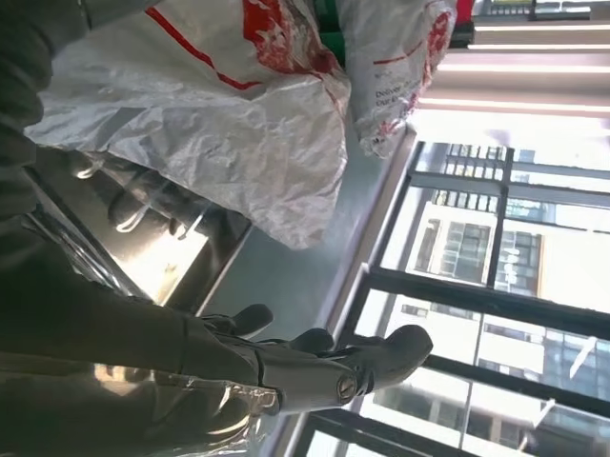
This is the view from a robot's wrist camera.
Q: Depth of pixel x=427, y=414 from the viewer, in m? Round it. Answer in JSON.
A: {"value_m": 2.4}
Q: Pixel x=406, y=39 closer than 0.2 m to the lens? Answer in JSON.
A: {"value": false}
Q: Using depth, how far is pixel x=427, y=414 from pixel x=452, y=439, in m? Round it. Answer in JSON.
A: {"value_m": 0.2}
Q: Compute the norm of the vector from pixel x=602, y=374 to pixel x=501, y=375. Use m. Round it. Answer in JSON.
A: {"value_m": 0.5}
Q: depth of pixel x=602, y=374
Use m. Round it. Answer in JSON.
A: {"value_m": 2.3}
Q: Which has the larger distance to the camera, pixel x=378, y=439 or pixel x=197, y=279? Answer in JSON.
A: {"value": "pixel x=378, y=439"}
